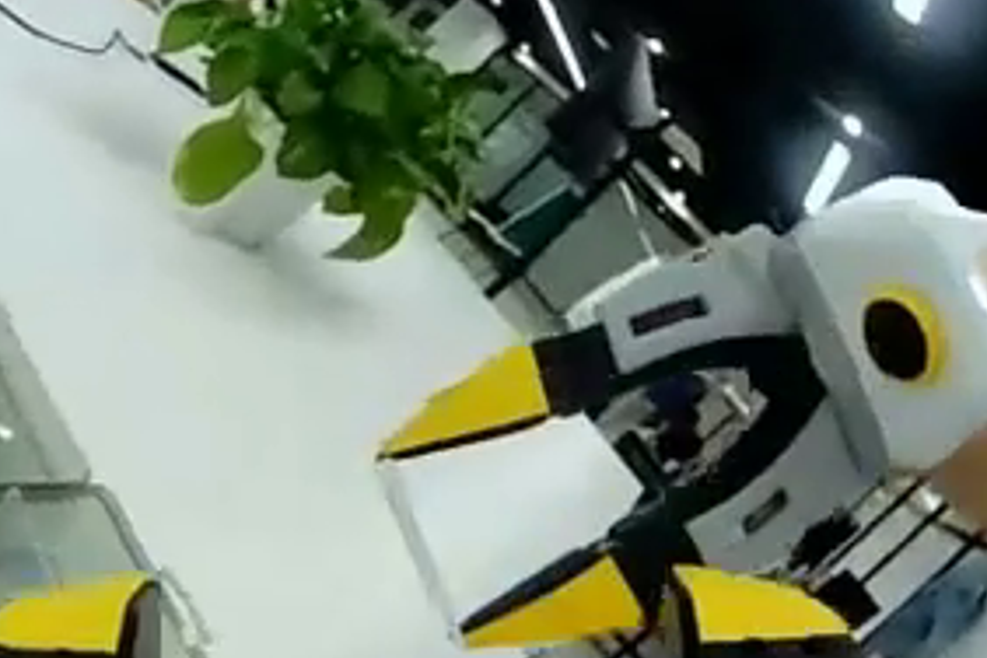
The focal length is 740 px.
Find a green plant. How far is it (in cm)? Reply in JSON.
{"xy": [365, 103], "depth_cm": 66.6}
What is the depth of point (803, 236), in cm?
18.3
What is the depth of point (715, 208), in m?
5.295
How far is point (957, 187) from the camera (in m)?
3.304
